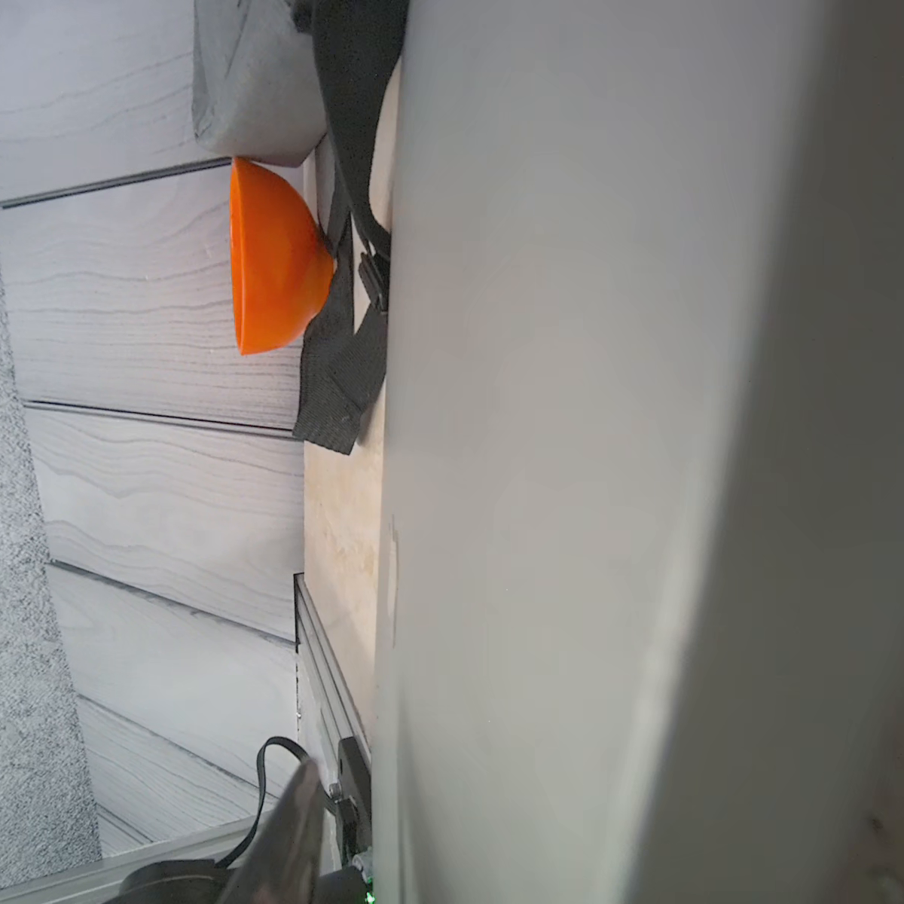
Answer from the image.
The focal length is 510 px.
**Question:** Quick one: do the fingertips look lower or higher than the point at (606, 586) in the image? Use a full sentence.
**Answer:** In the image, the fingertips appear lower than the point at (606, 586).

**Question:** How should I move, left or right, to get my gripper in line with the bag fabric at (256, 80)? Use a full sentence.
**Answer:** The lateral correction needed for the bag fabric at (256, 80) is to the left.

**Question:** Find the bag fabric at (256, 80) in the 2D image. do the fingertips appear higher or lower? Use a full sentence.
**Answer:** The fingertips are lower in the 2D image.

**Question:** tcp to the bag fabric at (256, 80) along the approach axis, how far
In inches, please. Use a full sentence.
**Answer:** Depth-wise, along the approach, the bag fabric at (256, 80) lies in front of the fingers by 7.1 inches.

